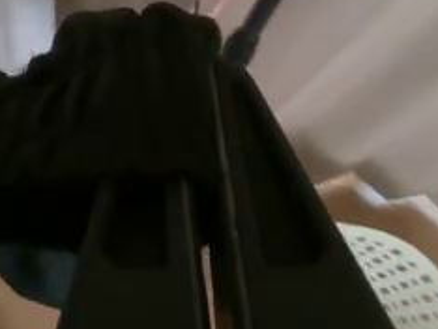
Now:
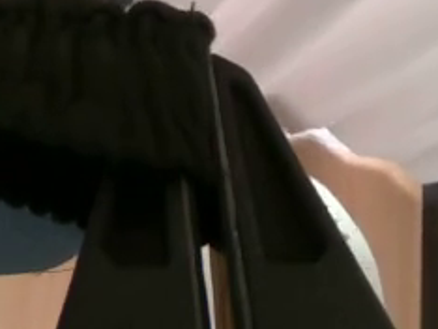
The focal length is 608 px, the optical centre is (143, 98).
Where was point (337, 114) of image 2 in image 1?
out of view
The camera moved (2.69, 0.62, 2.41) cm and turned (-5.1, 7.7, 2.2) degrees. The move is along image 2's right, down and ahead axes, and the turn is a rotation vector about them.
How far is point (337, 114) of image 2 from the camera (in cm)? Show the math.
Match in image 1: out of view, so can't triangulate
Depth by eye ≈ 136.0 cm
